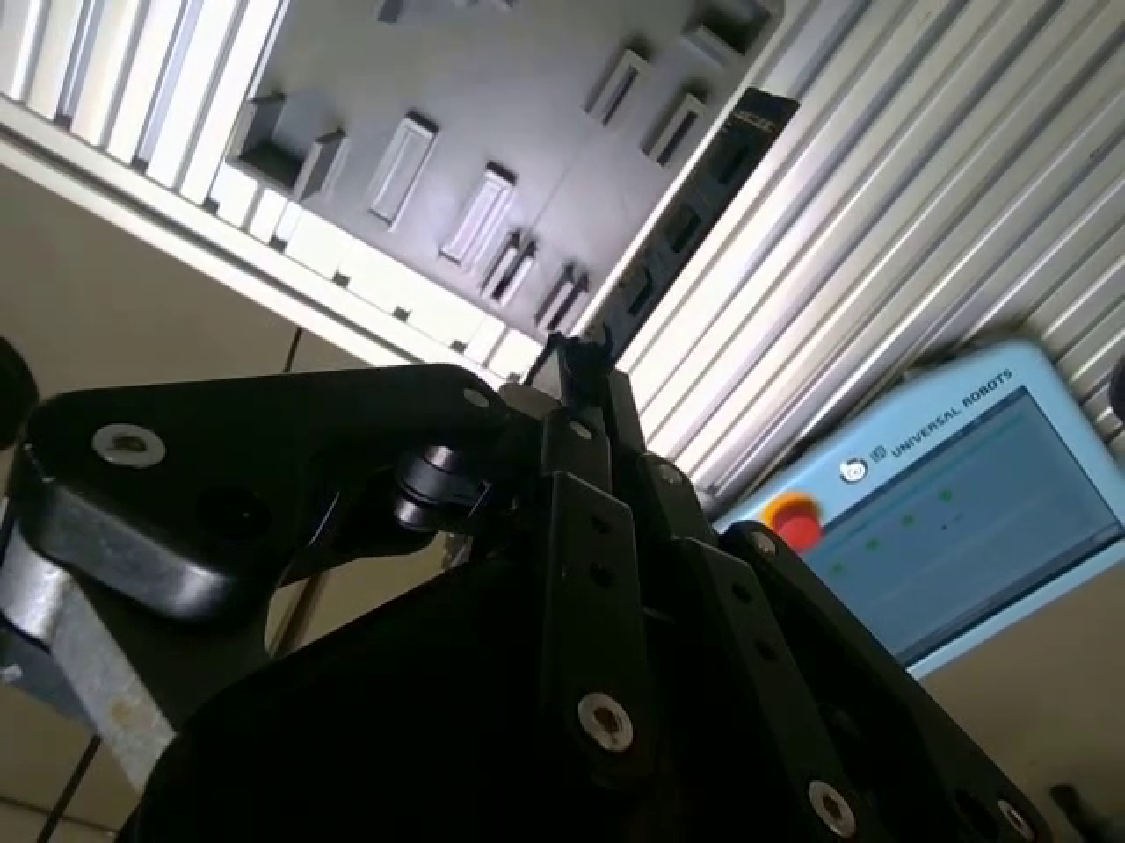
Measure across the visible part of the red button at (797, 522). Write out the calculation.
Physical size ≈ 3.0 cm
Edge pixels: (782, 507), (818, 543)
Size in pixels = √((818 − 782)² + (543 − 507)²) = 51 px
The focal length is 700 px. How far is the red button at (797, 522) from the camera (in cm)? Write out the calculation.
Depth = focal length × physical size / size in pixels = 700 × 3.0 / 51 = 41.2 cm
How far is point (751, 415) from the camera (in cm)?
45.1
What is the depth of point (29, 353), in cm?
43.1
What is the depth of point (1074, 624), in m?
1.59
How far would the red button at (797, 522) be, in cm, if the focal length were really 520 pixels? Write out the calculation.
Depth = focal length × physical size / size in pixels = 520 × 3.0 / 51 = 30.6 cm
